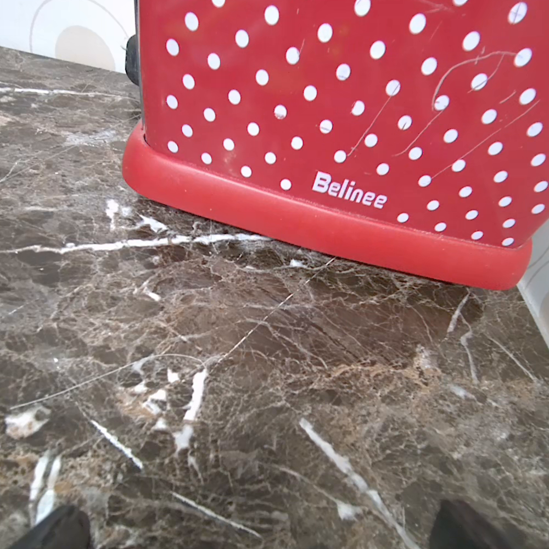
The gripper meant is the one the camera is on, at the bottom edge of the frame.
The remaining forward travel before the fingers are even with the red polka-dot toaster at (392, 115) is 139 millimeters.
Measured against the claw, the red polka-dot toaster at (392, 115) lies right.
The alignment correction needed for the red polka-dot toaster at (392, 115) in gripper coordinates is 62 millimeters right and 87 millimeters up.
